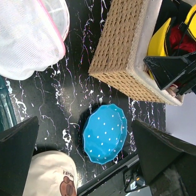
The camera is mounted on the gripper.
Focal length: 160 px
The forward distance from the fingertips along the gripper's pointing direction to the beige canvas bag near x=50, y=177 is 1.2 cm.
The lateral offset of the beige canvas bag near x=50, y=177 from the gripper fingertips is 7.7 cm to the left.
